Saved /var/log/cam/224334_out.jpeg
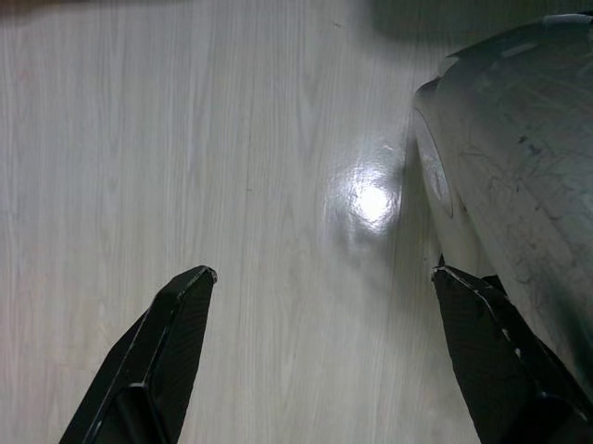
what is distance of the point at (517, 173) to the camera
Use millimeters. 105 mm
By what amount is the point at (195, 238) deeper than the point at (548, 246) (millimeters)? 329 mm
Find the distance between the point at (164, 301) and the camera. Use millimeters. 84 mm
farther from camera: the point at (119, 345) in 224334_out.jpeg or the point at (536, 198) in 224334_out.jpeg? the point at (536, 198) in 224334_out.jpeg
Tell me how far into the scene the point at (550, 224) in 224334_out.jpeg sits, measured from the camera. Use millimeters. 89 mm
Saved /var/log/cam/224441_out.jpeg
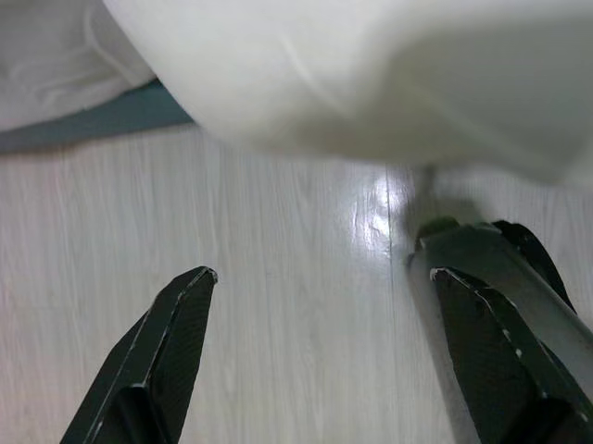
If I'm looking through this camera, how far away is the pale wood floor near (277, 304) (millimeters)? 565 mm
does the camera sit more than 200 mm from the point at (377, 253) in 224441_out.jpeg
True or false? true
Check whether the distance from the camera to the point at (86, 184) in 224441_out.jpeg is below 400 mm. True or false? false
